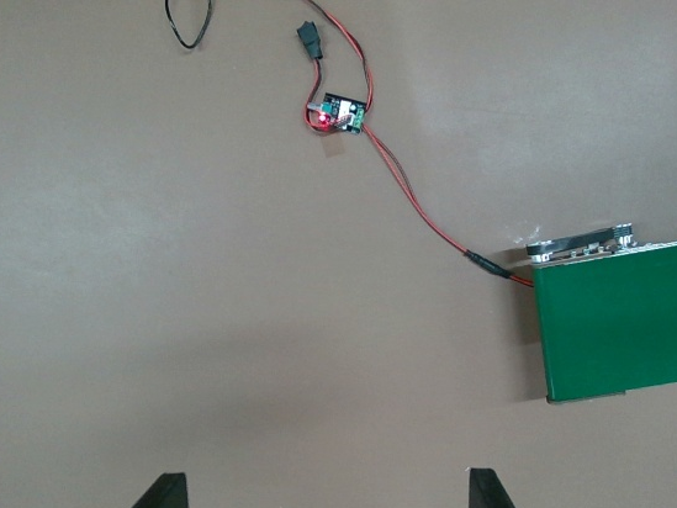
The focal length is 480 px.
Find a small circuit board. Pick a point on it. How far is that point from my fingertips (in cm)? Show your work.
Where the fingertips would meet: pixel (331, 481), depth ~ 16.4 cm
Small circuit board: pixel (345, 111), depth ~ 53.7 cm
Ahead = object depth - fingertip depth = 53.7 - 16.4 = 37.3 cm
Right of the fingertips ~ -0.7 cm
Down from the fingertips ~ -27.6 cm
Straight-line distance = sqrt(ahead**2 + right**2 + down**2) = sqrt(37.3**2 + (-0.7)**2 + (-27.6)**2) = 46.4 cm
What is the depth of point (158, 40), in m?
0.542
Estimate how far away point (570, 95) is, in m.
0.534
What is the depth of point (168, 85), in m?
0.550
